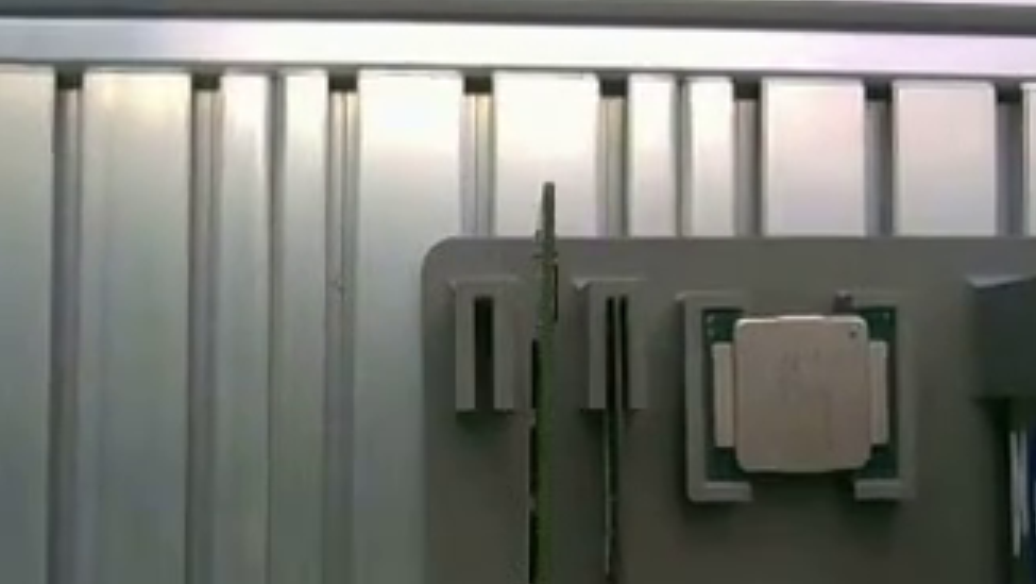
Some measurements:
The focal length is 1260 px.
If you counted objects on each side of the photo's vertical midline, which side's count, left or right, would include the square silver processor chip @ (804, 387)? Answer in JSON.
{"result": "right"}

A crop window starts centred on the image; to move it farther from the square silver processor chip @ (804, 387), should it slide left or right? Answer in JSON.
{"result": "left"}

